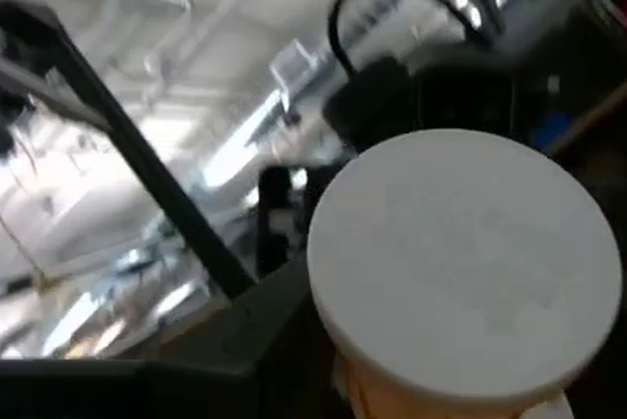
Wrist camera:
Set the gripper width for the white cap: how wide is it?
4.6 cm
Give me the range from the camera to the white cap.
7.7 cm
